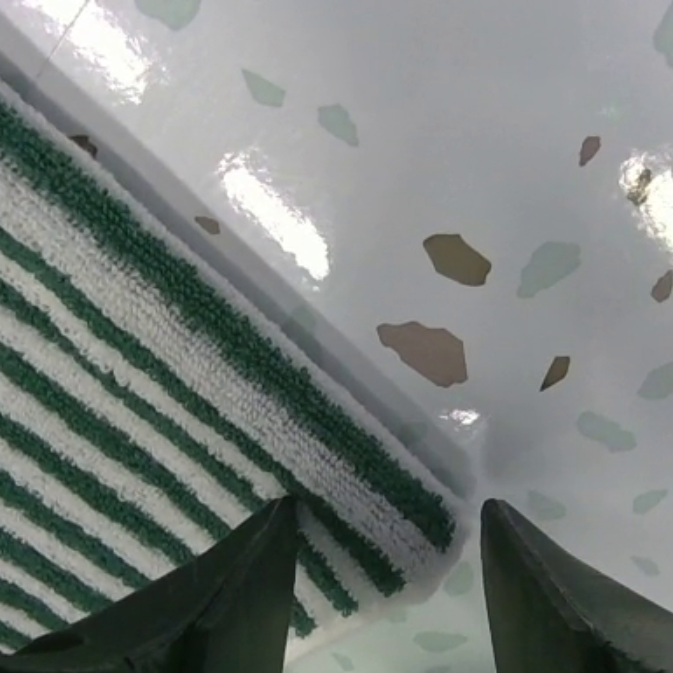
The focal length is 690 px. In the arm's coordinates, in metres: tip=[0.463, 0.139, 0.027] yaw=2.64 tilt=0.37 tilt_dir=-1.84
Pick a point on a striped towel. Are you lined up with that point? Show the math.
Striped towel: at (58, 406)
Where the gripper would land: (390, 491)
Error right in the picture ≈ -0.075 m
Error up in the picture ≈ 0.017 m
Picture right, in the arm's axes = (cos(yaw), sin(yaw)) = (cos(2.64), sin(2.64)) = (-0.877, 0.481)
Picture up, in the arm's axes = (-sin(yaw), cos(yaw)) = (-0.481, -0.877)
Move = error right × picture right + error up × picture up = -0.075 × (-0.877, 0.481) + 0.017 × (-0.481, -0.877) = (0.058, -0.051) m
Target = tip + move = (0.463, 0.139) + (0.058, -0.051) = (0.521, 0.088) m
Length of the move = √(0.058² + (-0.051)²) = 0.077 m
Lined up (within 0.02 m)? 0.077 ≥ 0.02, so no
